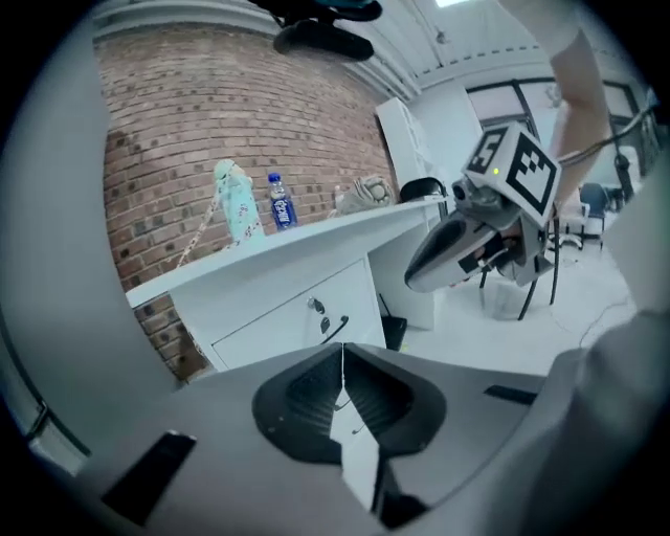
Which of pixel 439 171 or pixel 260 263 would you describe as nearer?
pixel 260 263

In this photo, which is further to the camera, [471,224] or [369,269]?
[369,269]

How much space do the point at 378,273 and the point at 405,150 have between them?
1324mm

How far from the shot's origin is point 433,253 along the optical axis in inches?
7.10

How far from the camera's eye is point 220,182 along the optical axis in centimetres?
27.9

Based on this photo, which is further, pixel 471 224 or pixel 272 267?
pixel 272 267

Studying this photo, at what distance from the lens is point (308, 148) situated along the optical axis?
2.709 ft

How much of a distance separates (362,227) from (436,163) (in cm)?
265.5

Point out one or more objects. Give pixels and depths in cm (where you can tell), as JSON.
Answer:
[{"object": "brick wall", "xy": [209, 135]}, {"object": "dark handle", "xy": [340, 327], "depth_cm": 29.1}, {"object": "water bottle", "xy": [276, 201]}, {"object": "desk drawer", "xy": [276, 326], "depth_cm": 20.8}]

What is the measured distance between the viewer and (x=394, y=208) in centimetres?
30.0

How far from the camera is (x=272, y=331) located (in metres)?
0.204

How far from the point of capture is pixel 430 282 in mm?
152

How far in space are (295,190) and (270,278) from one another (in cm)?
75.0

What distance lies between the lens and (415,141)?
1299mm

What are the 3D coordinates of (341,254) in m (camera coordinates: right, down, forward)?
(0.008, -0.023, 0.287)

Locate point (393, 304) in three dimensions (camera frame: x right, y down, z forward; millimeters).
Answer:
(364, 241, 992)

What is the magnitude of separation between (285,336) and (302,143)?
1030 millimetres

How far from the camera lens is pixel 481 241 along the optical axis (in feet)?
0.355
